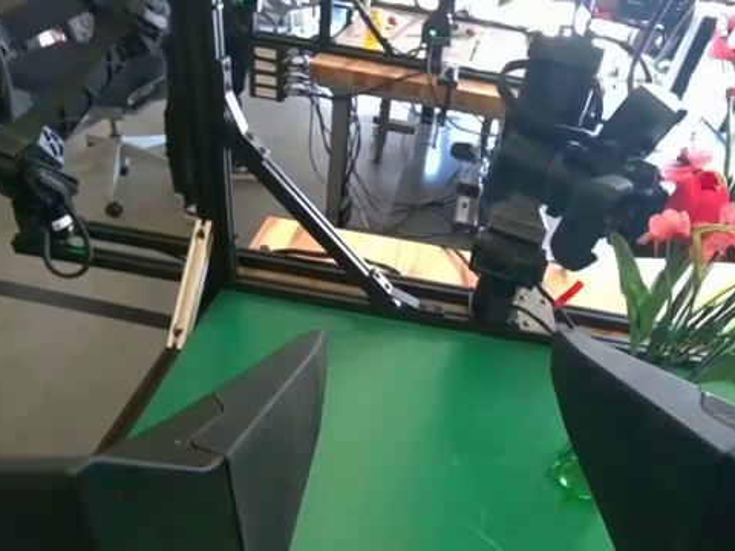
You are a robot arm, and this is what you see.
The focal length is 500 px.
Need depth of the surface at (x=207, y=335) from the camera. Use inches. 23.8 inches
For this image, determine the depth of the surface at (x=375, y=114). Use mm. 2759 millimetres
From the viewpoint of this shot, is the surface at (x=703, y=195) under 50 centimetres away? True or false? true
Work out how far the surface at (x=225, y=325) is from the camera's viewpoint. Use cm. 62.2 centimetres
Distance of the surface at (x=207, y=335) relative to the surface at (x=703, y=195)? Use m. 0.522 metres
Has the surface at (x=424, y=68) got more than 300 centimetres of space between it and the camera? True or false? false
